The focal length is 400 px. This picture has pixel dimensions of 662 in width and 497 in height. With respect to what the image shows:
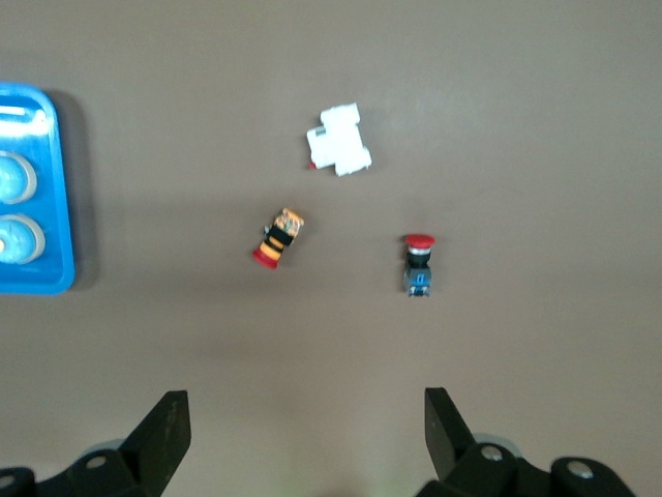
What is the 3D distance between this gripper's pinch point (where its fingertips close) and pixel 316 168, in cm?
39.4

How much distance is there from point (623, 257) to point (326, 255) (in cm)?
41.2

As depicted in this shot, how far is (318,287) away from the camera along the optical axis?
1.838ft

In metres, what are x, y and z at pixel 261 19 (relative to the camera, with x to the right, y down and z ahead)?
(-0.087, -0.278, 0.478)

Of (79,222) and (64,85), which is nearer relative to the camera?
(64,85)

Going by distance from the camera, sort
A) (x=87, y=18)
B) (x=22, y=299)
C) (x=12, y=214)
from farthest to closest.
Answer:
1. (x=22, y=299)
2. (x=12, y=214)
3. (x=87, y=18)

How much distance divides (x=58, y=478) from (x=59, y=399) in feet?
2.060

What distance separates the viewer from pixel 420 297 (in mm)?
565

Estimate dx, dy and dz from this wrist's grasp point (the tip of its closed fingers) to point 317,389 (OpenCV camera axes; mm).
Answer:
(-14, 150, 437)

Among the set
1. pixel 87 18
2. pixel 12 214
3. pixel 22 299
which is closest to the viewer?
pixel 87 18

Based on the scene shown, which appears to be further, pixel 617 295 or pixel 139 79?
pixel 617 295

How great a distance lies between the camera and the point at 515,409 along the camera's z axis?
0.609 m

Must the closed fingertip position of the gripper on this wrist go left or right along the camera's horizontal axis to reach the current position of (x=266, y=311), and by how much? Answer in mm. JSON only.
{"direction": "left", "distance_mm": 84}

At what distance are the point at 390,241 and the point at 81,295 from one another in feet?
1.450

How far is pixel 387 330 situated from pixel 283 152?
0.287 meters

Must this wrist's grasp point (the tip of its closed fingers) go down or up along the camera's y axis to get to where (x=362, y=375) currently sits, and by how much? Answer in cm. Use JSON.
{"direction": "down", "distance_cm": 12.6}

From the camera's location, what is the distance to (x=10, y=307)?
0.567m

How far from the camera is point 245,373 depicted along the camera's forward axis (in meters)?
0.593

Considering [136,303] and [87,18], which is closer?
[87,18]

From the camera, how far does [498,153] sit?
51.7 centimetres

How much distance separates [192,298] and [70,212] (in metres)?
0.198

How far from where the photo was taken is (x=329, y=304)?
567mm

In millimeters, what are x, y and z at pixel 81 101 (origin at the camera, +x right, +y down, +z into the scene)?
(-318, -187, 500)

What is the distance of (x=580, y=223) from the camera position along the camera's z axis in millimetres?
539

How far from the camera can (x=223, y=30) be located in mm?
481

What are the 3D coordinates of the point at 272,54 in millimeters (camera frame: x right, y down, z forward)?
(-75, -240, 488)

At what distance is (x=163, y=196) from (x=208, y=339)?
211mm
